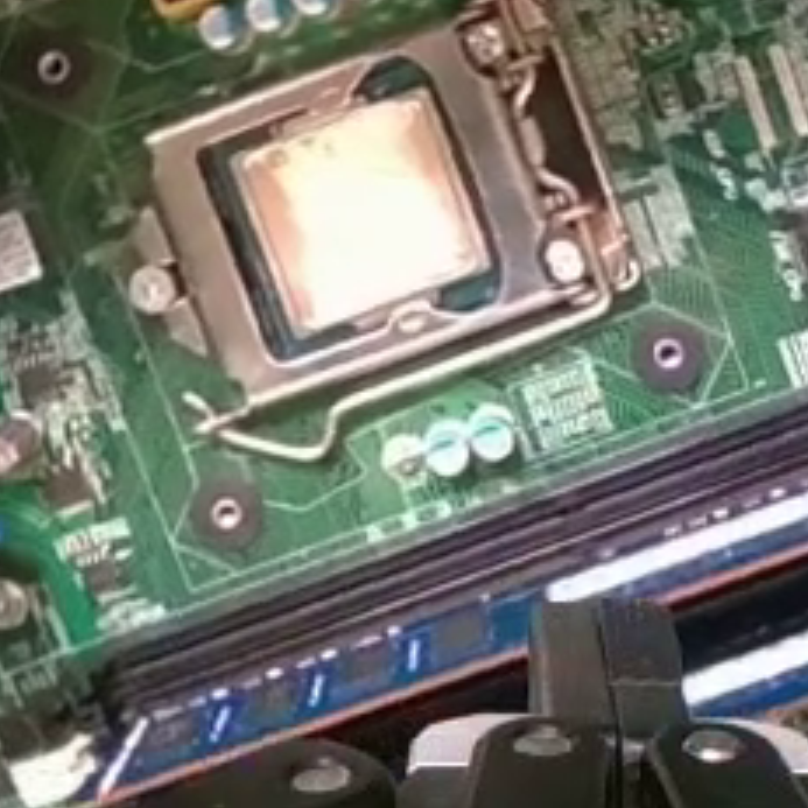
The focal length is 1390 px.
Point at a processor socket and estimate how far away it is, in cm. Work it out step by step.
Location: (383, 225)
Edges: (166, 324), (596, 145)
Apparent span = √((596 - 166)² + (324 - 145)²) = 466 px
True span ≈ 7.3 cm
Depth = focal length × true span / apparent span = 1390 × 7.3 / 466 = 21.8 cm
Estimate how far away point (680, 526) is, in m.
0.213
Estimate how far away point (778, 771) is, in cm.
11.7
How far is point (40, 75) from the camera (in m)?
0.215
